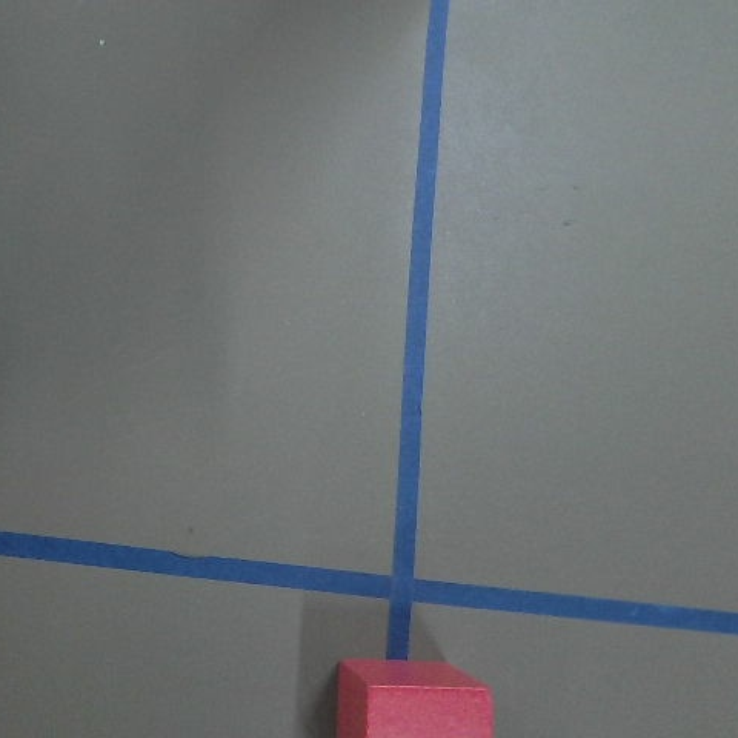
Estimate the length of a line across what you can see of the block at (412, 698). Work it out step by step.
True size ≈ 6.2 cm
Endpoints: (339, 698), (491, 698)
Apparent size = 491 − 339 = 152 px
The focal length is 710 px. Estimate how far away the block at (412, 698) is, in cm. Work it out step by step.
Depth = focal length × true size ÷ apparent size = 710 × 6.2 ÷ 152 = 29.0 cm
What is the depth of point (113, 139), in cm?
34.8
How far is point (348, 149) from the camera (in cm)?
35.8
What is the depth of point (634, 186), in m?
0.37
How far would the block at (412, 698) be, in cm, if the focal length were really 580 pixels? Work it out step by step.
Depth = focal length × true size ÷ apparent size = 580 × 6.2 ÷ 152 = 23.7 cm
